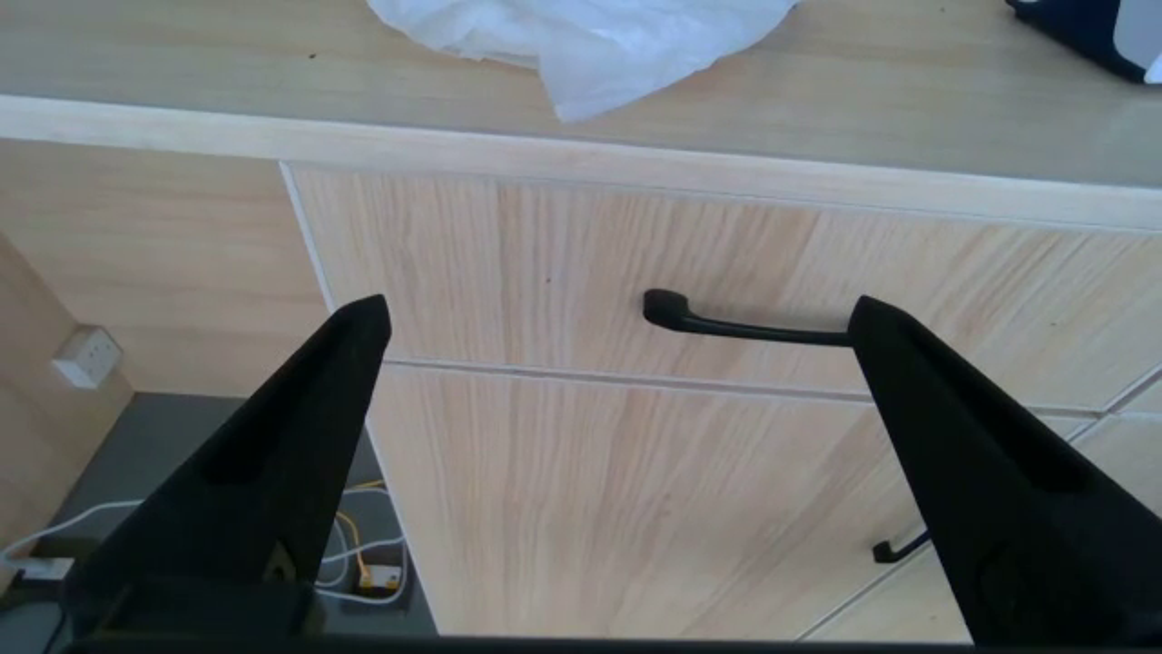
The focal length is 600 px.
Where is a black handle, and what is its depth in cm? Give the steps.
Location: (745, 329)
Endpoints: (642, 303), (812, 344)
Size in the image = √((812 - 642)² + (344 - 303)²) = 175 px
True size ≈ 9.0 cm
Distance = focal length · true size / size in the image = 600 · 9.0 / 175 = 30.9 cm
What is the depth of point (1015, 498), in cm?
8.1
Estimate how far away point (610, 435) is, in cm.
39.3
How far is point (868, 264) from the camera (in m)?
0.29
